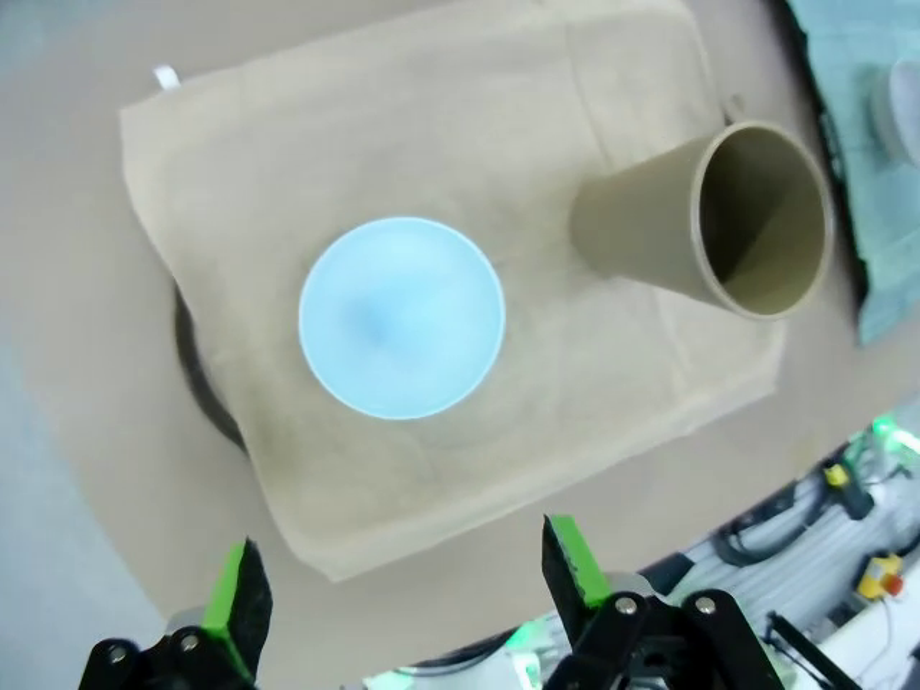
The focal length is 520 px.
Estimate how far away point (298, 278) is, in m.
0.322
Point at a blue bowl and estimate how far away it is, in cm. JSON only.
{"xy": [401, 318], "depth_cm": 30.9}
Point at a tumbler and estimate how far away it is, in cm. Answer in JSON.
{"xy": [719, 222], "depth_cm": 26.7}
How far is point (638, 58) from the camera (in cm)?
31.3
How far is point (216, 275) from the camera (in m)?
0.311
